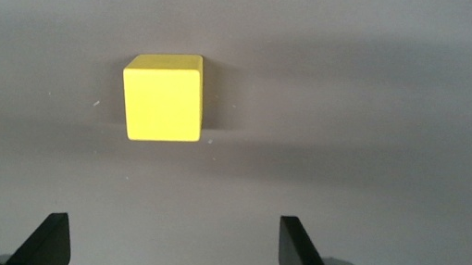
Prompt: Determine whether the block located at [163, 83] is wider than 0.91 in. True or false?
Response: True

